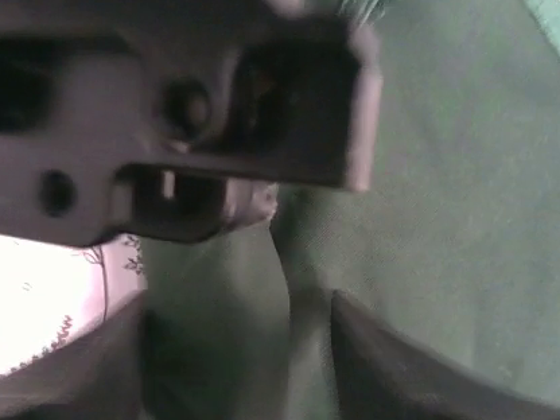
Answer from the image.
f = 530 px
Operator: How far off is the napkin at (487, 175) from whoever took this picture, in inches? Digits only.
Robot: 6.5
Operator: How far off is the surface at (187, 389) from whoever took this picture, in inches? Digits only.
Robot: 5.9
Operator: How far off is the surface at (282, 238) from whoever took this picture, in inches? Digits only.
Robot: 6.1
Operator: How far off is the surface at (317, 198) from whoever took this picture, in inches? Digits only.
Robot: 6.1
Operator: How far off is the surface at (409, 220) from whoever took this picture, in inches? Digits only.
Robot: 6.4
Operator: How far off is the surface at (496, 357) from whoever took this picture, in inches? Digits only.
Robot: 7.1
